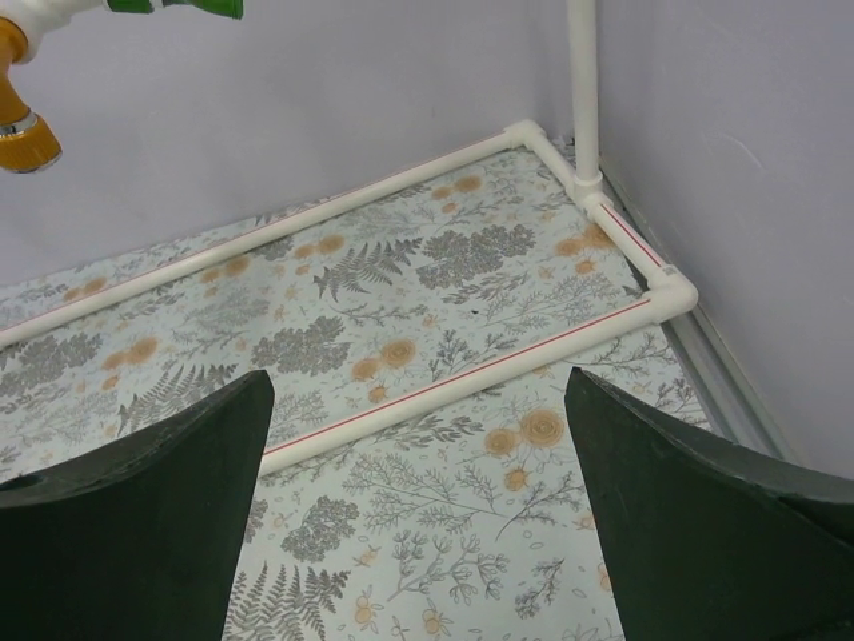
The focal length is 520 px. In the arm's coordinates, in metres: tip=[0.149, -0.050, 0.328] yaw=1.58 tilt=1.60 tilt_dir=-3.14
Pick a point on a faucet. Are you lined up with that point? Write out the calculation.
Faucet: pixel (31, 147)
Going straight down, the gripper lands at: (528, 621)
Error right in the picture ≈ -0.233 m
Error up in the picture ≈ 0.197 m
Picture right, in the arm's axes = (cos(yaw), sin(yaw)) = (cos(1.58), sin(1.58)) = (-0.009, 1.000)
Picture up, in the arm's axes = (-sin(yaw), cos(yaw)) = (-1.000, -0.009)
Move = error right × picture right + error up × picture up = -0.233 × (-0.009, 1.000) + 0.197 × (-1.000, -0.009) = (-0.195, -0.235) m
Target = tip + move = (0.149, -0.050) + (-0.195, -0.235) = (-0.046, -0.285) m
Length of the move = √((-0.195)² + (-0.235)²) = 0.305 m
Lined up (within 0.02 m)? 0.305 ≥ 0.02, so no
